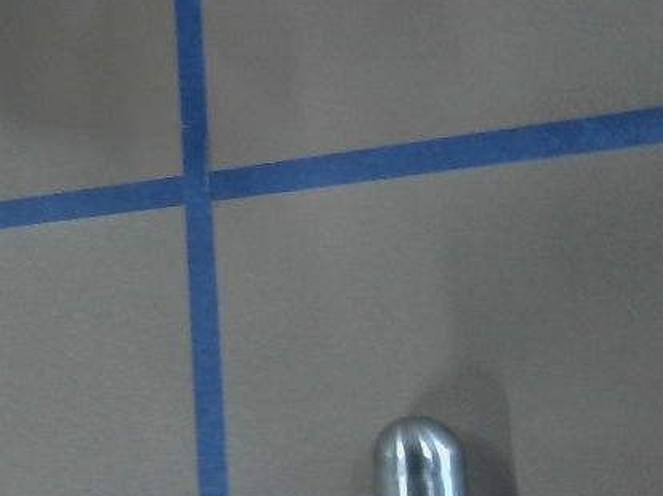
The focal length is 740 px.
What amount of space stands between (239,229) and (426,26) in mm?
84

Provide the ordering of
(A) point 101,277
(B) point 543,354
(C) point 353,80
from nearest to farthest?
1. (B) point 543,354
2. (C) point 353,80
3. (A) point 101,277

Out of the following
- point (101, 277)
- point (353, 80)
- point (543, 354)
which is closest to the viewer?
point (543, 354)

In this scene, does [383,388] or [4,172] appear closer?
[383,388]

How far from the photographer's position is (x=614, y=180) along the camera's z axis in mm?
201

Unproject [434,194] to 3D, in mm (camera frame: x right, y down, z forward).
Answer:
(30, -15, 215)

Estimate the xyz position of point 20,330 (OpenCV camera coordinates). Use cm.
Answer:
(-10.7, 2.8, 25.2)

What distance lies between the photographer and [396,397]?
21.3 centimetres

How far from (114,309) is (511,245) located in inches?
5.01

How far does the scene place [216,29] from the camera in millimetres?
239

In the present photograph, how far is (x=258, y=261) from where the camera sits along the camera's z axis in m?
0.229

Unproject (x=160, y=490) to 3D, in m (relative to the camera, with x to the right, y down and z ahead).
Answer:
(-0.053, 0.075, 0.233)

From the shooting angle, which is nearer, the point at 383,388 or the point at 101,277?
the point at 383,388

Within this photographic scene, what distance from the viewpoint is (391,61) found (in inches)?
8.72

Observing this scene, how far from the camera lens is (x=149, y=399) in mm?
236

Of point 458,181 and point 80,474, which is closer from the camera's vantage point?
point 458,181

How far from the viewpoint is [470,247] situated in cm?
21.1

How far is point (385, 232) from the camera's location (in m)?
0.218

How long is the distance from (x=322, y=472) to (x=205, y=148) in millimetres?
106

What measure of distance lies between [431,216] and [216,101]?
3.12 inches

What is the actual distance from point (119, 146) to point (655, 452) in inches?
7.20

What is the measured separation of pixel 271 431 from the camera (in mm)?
223

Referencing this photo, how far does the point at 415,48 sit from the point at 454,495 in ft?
0.412
